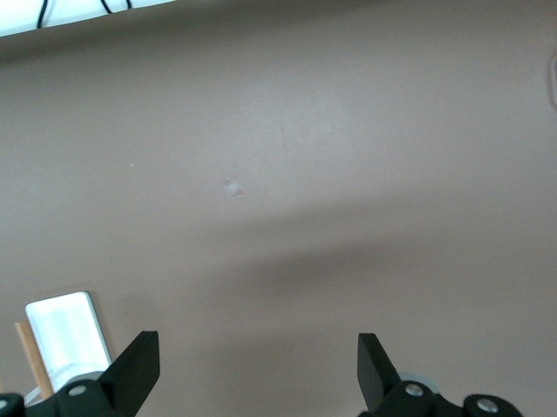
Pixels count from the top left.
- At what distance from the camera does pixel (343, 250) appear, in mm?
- About 525 millimetres
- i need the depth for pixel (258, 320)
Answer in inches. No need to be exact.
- About 22 inches
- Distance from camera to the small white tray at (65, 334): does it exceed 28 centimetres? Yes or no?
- Yes
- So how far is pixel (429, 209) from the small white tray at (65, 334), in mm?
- About 624 millimetres
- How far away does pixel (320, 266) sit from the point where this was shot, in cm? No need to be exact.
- About 53 centimetres
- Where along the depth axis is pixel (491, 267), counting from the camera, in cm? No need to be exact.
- About 52 centimetres
